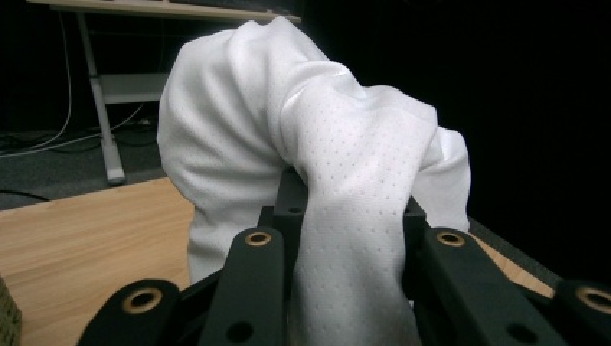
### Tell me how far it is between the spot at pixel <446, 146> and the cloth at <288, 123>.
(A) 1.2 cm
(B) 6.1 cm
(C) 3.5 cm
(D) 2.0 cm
(B) 6.1 cm

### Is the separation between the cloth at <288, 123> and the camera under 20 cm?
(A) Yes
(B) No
(A) Yes

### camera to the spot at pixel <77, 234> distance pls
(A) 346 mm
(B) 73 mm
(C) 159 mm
(A) 346 mm

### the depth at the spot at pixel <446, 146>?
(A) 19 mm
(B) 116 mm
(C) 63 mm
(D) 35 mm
(B) 116 mm

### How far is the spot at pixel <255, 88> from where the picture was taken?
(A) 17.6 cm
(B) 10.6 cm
(B) 10.6 cm

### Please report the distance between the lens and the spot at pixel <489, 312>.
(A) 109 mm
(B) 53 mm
(B) 53 mm

